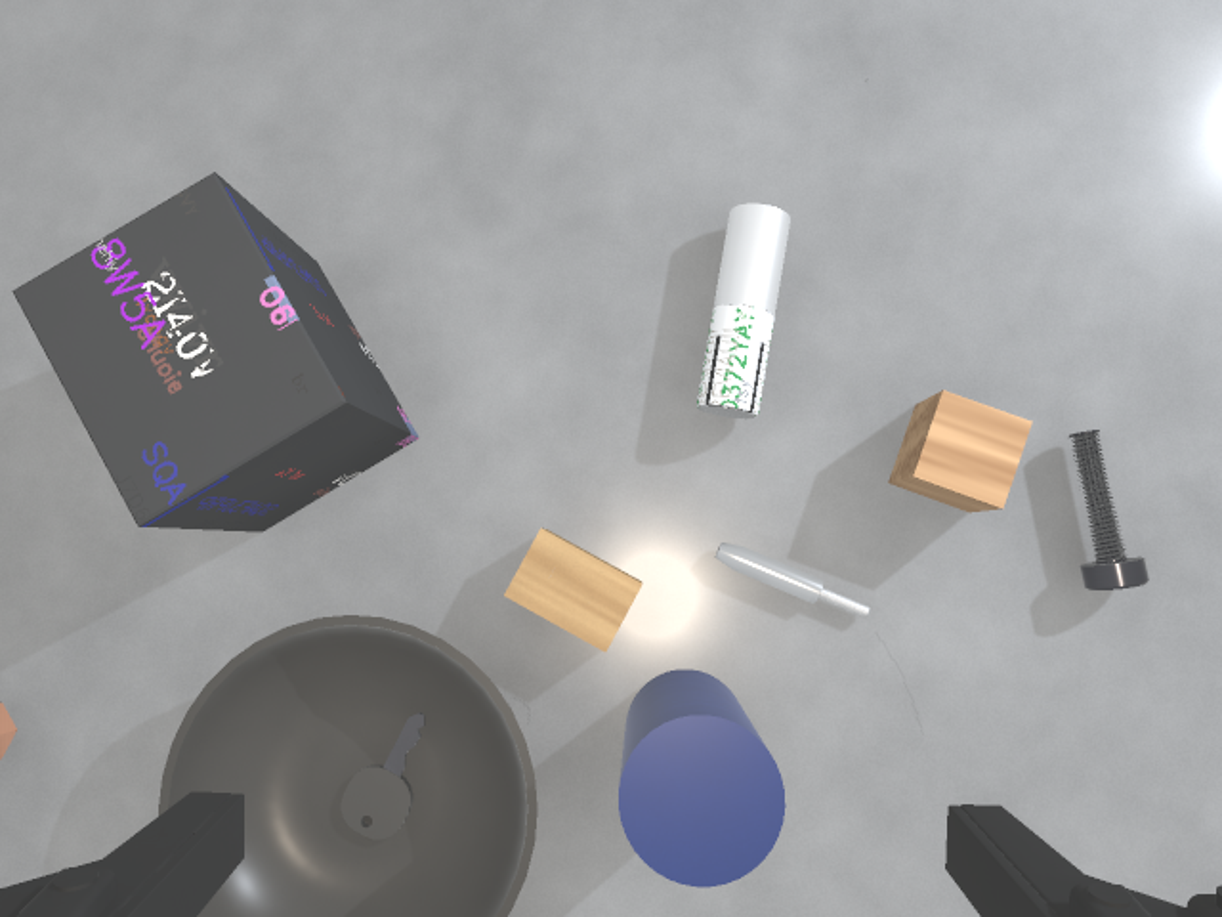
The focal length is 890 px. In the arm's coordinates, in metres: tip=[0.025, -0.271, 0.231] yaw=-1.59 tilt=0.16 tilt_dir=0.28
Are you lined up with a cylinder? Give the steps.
Cylinder: pixel (697, 782)
Spot straight below the gripper: (623, 672)
Gap right in the image ≈ 0.020 m
Gap up in the image ≈ -0.015 m
Image right, in the arm's axes = (cos(yaw), sin(yaw)) = (cos(-1.59), sin(-1.59)) = (-0.019, -1.000)
Image up, in the arm's axes = (-sin(yaw), cos(yaw)) = (1.000, -0.019)
Move = gap right × image right + gap up × image up = 0.020 × (-0.019, -1.000) + (-0.015) × (1.000, -0.019) = (-0.015, -0.020) m
Target = tip + move = (0.025, -0.271) + (-0.015, -0.020) = (0.010, -0.291) m
Length of the move = √((-0.015)² + (-0.020)²) = 0.025 m
Lined up (within 0.02 m)? 0.025 ≥ 0.02, so no
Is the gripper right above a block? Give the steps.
Block: pixel (573, 589)
Spot straight below the gripper: (623, 672)
Gap right in the image ≈ -0.016 m
Gap up in the image ≈ 0.029 m
Image right, in the arm's axes = (cos(yaw), sin(yaw)) = (cos(-1.59), sin(-1.59)) = (-0.019, -1.000)
Image up, in the arm's axes = (-sin(yaw), cos(yaw)) = (1.000, -0.019)
Move = gap right × image right + gap up × image up = -0.016 × (-0.019, -1.000) + 0.029 × (1.000, -0.019) = (0.029, 0.015) m
Target = tip + move = (0.025, -0.271) + (0.029, 0.015) = (0.054, -0.256) m
Length of the move = √(0.029² + 0.015²) = 0.033 m
Lined up (within 0.02 m)? 0.033 ≥ 0.02, so no
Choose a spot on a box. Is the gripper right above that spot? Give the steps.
Box: pixel (212, 365)
Spot straight below the gripper: (623, 672)
Gap right in the image ≈ -0.110 m
Gap up in the image ≈ 0.089 m
Image right, in the arm's axes = (cos(yaw), sin(yaw)) = (cos(-1.59), sin(-1.59)) = (-0.019, -1.000)
Image up, in the arm's axes = (-sin(yaw), cos(yaw)) = (1.000, -0.019)
Move = gap right × image right + gap up × image up = -0.110 × (-0.019, -1.000) + 0.089 × (1.000, -0.019) = (0.091, 0.108) m
Target = tip + move = (0.025, -0.271) + (0.091, 0.108) = (0.116, -0.163) m
Length of the move = √(0.091² + 0.108²) = 0.141 m
Lined up (within 0.02 m)? 0.141 ≥ 0.02, so no
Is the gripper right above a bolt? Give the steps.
Bolt: pixel (1104, 524)
Spot straight below the gripper: (623, 672)
Gap right in the image ≈ 0.156 m
Gap up in the image ≈ 0.053 m
Image right, in the arm's axes = (cos(yaw), sin(yaw)) = (cos(-1.59), sin(-1.59)) = (-0.019, -1.000)
Image up, in the arm's axes = (-sin(yaw), cos(yaw)) = (1.000, -0.019)
Move = gap right × image right + gap up × image up = 0.156 × (-0.019, -1.000) + 0.053 × (1.000, -0.019) = (0.050, -0.157) m
Target = tip + move = (0.025, -0.271) + (0.050, -0.157) = (0.075, -0.428) m
Length of the move = √(0.050² + (-0.157)²) = 0.165 m
Lined up (within 0.02 m)? 0.165 ≥ 0.02, so no
